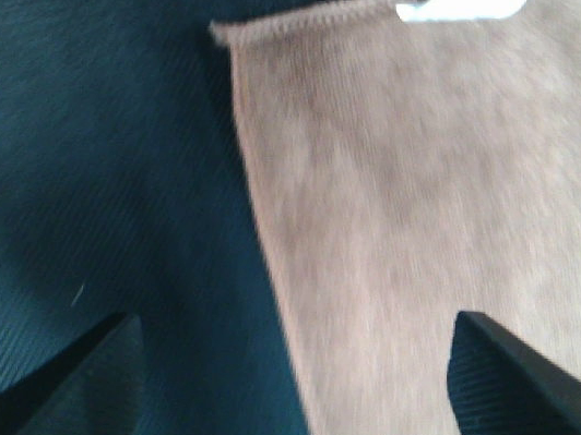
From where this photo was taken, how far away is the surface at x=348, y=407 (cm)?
18.3 cm, roughly.
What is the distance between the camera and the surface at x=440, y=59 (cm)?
15.8 cm or so.
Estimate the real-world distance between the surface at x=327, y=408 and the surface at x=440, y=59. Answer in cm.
11.7 cm
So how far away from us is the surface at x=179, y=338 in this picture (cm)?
About 16.6 cm from the camera.
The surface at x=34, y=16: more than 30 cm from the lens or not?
nope
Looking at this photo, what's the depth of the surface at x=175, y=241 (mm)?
158 mm or so.
